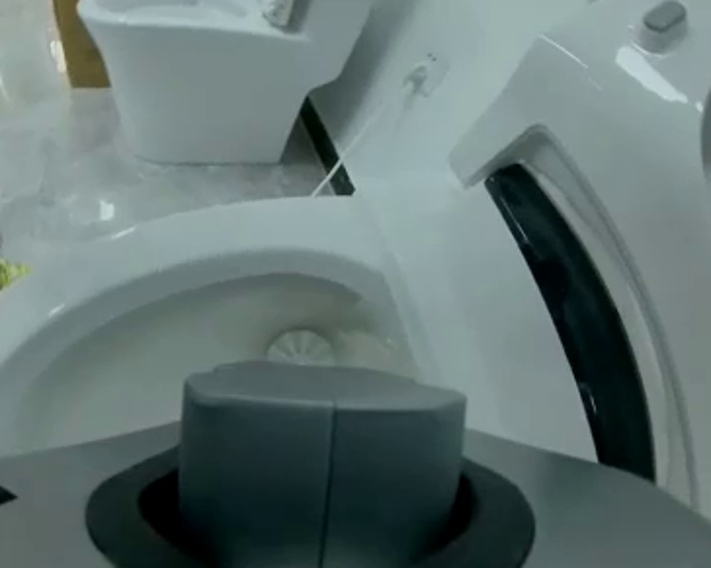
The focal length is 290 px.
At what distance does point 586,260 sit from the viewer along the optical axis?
0.194 m

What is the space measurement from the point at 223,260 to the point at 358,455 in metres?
0.188

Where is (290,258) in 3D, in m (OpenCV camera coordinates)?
(-0.055, -0.022, 0.245)

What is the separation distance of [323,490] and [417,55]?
698 millimetres

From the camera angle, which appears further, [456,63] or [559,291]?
[456,63]

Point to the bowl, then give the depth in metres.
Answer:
(61, 315), 0.138 metres

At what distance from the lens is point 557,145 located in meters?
0.186

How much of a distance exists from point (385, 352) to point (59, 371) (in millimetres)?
319

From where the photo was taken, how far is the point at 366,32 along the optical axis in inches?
23.61

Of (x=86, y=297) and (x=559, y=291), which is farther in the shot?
(x=559, y=291)

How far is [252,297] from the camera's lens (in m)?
0.305

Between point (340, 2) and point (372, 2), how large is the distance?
68mm

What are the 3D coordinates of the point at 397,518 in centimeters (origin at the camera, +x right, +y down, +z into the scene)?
(1.3, 6.2, 6.8)

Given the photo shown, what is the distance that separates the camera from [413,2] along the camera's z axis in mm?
475

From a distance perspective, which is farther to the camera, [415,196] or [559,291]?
[415,196]

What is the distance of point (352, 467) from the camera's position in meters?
0.066

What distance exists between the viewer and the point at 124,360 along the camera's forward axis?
22.8 cm

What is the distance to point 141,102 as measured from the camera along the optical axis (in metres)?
0.469
